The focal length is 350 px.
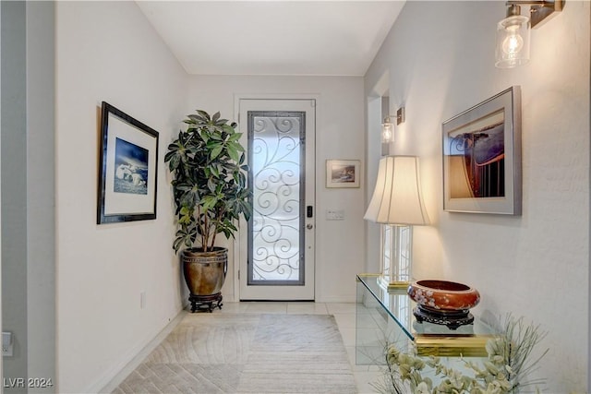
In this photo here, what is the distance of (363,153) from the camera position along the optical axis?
159 inches

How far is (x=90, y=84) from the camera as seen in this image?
2.00 m

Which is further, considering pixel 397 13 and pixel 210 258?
pixel 210 258

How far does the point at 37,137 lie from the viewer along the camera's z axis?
5.59 ft

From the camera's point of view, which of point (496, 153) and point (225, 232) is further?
point (225, 232)

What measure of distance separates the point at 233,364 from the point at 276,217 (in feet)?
6.05

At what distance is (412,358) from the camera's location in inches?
44.1

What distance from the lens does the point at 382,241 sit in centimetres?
334

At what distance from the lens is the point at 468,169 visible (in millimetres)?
1583

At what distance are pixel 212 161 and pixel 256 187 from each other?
0.72 m

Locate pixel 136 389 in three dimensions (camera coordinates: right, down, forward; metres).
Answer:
(-0.97, 1.18, 2.13)

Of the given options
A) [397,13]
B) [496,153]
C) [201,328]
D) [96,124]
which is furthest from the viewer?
[201,328]

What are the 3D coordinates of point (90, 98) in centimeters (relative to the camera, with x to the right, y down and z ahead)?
(-117, -56, 200)

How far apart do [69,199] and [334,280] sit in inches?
116

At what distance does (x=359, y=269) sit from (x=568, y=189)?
318 cm

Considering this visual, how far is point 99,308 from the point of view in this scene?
6.91 feet

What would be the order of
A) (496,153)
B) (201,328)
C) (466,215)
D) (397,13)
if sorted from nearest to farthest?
(496,153), (466,215), (397,13), (201,328)

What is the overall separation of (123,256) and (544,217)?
2.40 meters

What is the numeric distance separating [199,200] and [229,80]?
1537mm

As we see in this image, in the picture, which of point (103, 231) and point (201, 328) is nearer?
point (103, 231)

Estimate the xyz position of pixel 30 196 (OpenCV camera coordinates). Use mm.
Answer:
(-1291, -5, 1704)

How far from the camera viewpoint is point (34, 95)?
1691 mm

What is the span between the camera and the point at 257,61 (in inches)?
145
